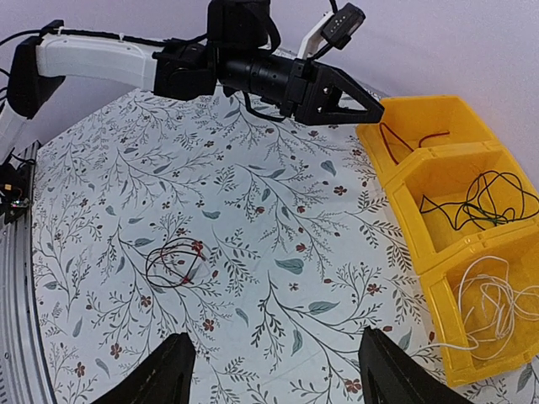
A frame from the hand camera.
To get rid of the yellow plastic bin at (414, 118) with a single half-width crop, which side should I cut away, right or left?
right
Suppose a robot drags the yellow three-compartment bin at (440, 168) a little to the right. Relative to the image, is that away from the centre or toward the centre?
away from the centre
